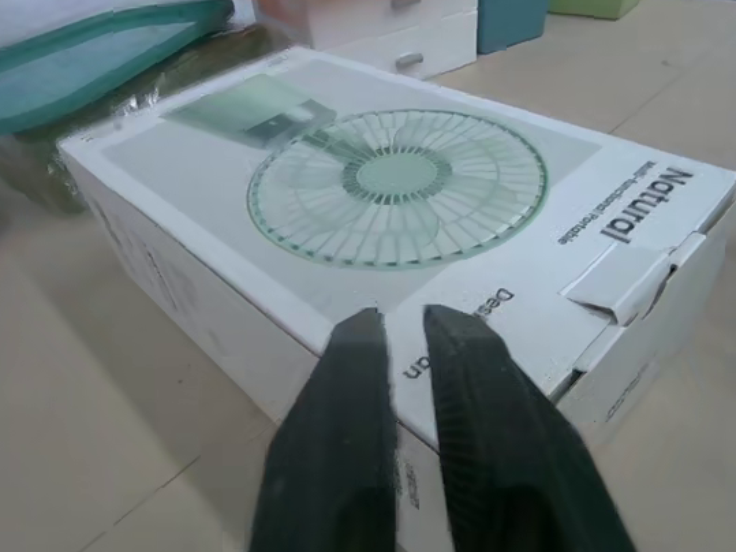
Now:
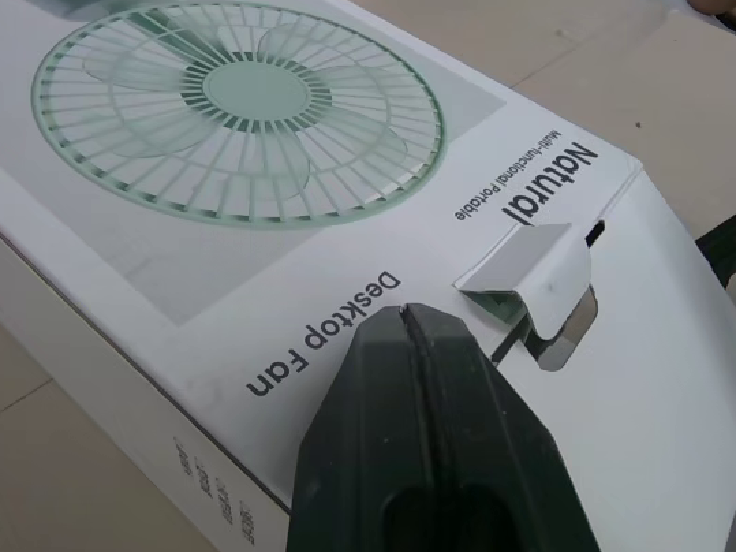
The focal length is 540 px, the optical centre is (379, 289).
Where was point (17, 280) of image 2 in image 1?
[251, 327]
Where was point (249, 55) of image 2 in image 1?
[387, 149]
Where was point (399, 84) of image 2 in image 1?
[506, 148]
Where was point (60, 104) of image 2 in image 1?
[265, 206]
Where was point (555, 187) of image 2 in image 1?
[649, 208]
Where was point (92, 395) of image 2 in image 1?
hidden
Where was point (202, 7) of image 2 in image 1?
[351, 121]
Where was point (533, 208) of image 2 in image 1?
[629, 227]
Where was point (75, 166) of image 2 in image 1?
[278, 244]
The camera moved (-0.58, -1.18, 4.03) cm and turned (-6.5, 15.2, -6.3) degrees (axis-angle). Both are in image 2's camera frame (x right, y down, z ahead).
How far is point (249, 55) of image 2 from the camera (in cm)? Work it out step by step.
Match in image 1: (387, 149)
Lens distortion: small
With the camera's turn undone = (387, 149) rotated by (6.5, -15.2, 6.3) degrees = (259, 70)
Parallax in y = 70 - 55 = 15 px
Pixels from centre = 70 - 289 = -219 px
Depth = (focal length × move down - pixels from centre × move ahead) / parallax = (540 × (-1.18) - (-219) × 4.03) / 15 = (-637.2 - (-882.57)) / 15 = 245.37 / 15 = 16.4 cm
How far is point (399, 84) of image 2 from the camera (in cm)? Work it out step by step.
Match in image 1: (506, 148)
Lens distortion: small
With the camera's turn undone = (506, 148) rotated by (6.5, -15.2, 6.3) degrees = (381, 93)
Parallax in x = 381 - 399 = -18 px
Pixels from centre = 381 - 379 = 2 px
Depth = (focal length × move right - pixels from centre × move ahead) / parallax = (540 × (-0.58) - 2 × 4.03) / (-18) = (-313.2 - 8.06) / (-18) = -321.26 / (-18) = 17.8 cm
